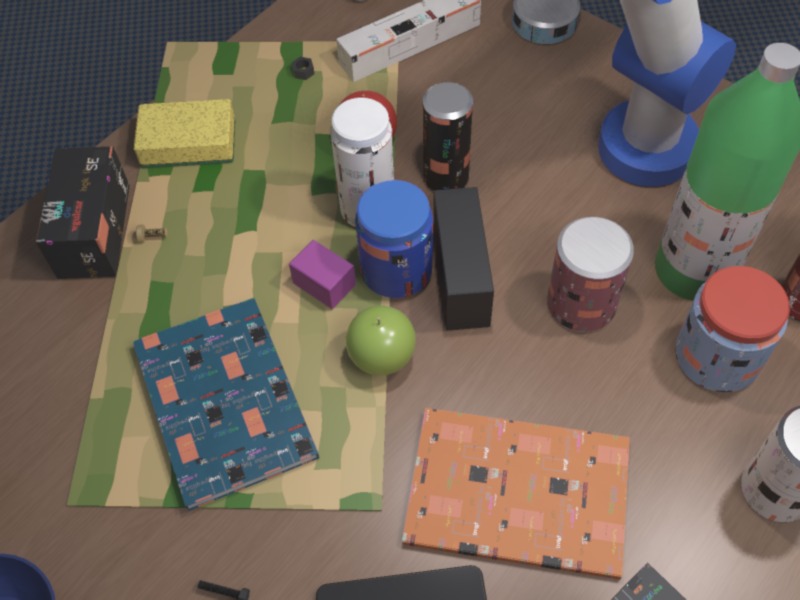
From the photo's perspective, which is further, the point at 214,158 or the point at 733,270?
the point at 214,158

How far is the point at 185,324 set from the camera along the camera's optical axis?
3.349 feet

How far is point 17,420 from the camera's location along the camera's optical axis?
0.984 metres

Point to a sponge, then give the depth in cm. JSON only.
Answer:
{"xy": [185, 133], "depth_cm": 113.3}

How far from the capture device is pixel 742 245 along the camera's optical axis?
955 millimetres

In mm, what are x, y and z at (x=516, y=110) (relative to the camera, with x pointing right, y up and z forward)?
(143, 232, 1190)

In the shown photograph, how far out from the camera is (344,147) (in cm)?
98.4

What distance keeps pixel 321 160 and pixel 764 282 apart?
51.9cm

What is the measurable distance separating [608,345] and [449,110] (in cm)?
29.6

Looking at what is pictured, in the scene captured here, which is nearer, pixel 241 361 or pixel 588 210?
pixel 241 361

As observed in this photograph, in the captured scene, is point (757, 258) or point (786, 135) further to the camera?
point (757, 258)

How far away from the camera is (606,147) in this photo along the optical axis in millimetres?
1116

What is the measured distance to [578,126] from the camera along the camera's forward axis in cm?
117.4

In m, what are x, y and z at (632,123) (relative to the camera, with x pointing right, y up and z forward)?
(0.261, 0.198, 1.088)

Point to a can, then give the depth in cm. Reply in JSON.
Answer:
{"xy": [447, 136], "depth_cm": 103.4}

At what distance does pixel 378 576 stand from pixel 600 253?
37.1cm

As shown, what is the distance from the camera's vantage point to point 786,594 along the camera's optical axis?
2.859 ft

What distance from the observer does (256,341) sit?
100.7cm

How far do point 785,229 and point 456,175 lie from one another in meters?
0.373
